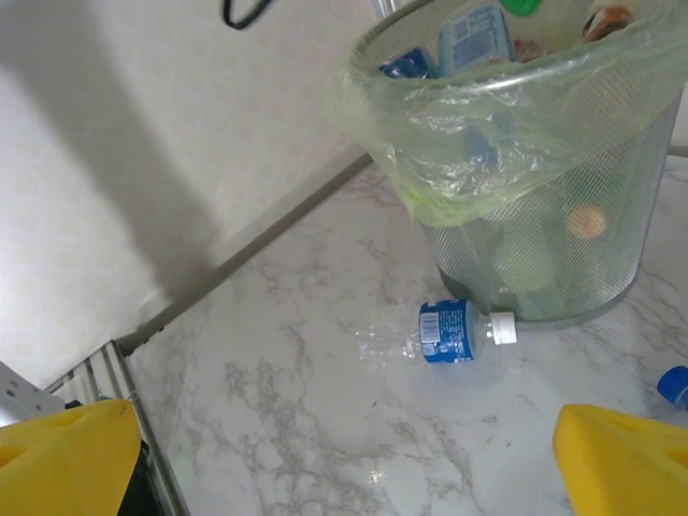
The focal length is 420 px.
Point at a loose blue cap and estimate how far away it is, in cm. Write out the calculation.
Location: (676, 383)
Endpoints: (672, 368), (672, 404)
Size in pixels = 404 − 368 = 36 px
Real size ≈ 2.8 cm
Depth = focal length × real size ÷ size in pixels = 420 × 2.8 ÷ 36 = 32.7 cm
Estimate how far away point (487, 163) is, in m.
0.288
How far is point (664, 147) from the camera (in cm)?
31.7
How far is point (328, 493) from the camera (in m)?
0.393
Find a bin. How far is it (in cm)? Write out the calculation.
Location: (538, 183)
Endpoints: (375, 161), (664, 161)
Size in pixels = 664 − 375 = 289 px
Real size ≈ 22.4 cm
Depth = focal length × real size ÷ size in pixels = 420 × 22.4 ÷ 289 = 32.6 cm
